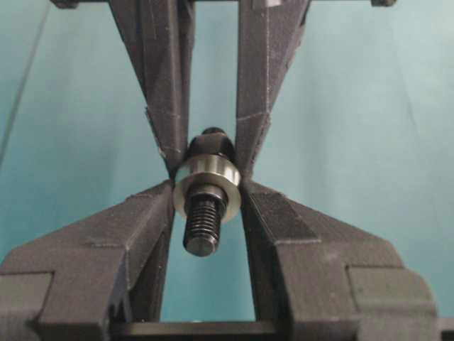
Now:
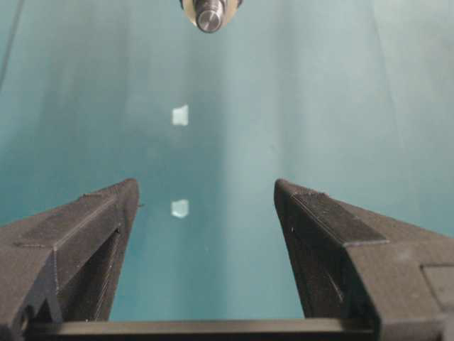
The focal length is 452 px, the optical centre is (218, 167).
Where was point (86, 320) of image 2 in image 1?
on the gripper
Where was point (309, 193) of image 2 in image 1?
on the gripper
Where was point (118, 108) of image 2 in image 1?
hidden
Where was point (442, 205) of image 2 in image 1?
out of view
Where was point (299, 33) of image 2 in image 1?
[325, 130]
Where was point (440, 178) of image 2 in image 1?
out of view
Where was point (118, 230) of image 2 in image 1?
on the gripper
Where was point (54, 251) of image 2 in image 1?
on the gripper
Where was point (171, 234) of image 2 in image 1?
out of view
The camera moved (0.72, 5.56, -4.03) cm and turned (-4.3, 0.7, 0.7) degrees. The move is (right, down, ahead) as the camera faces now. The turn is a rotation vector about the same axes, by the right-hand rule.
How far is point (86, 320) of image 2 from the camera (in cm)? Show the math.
Match in image 1: it moves with the camera, so can't triangulate
Estimated depth ≈ 12.2 cm
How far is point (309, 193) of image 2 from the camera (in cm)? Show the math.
Match in image 1: it moves with the camera, so can't triangulate
Estimated depth ≈ 13.9 cm
